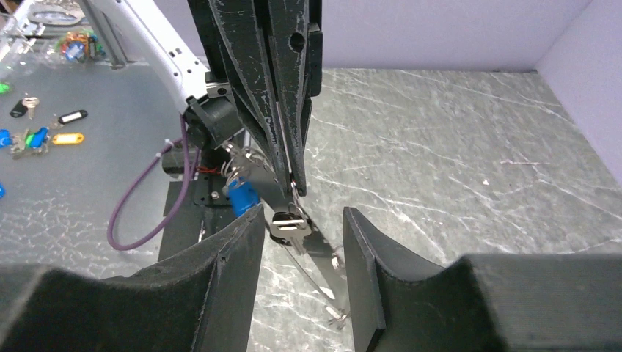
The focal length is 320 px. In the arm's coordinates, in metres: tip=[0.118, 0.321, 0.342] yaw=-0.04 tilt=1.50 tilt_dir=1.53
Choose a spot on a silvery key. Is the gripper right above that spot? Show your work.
Silvery key: at (291, 221)
Spot straight below the gripper: (295, 336)
Offset right in the image ≈ -0.007 m
Offset up in the image ≈ 0.018 m
Image right, in the arm's axes = (cos(yaw), sin(yaw)) = (cos(-0.04), sin(-0.04)) = (0.999, -0.040)
Image up, in the arm's axes = (-sin(yaw), cos(yaw)) = (0.040, 0.999)
Move = offset right × image right + offset up × image up = -0.007 × (0.999, -0.040) + 0.018 × (0.040, 0.999) = (-0.006, 0.018) m
Target = tip + move = (0.118, 0.321) + (-0.006, 0.018) = (0.112, 0.339) m
Distance to move = √((-0.006)² + 0.018²) = 0.019 m
Lined up (within 0.02 m)? 0.019 < 0.02, so yes
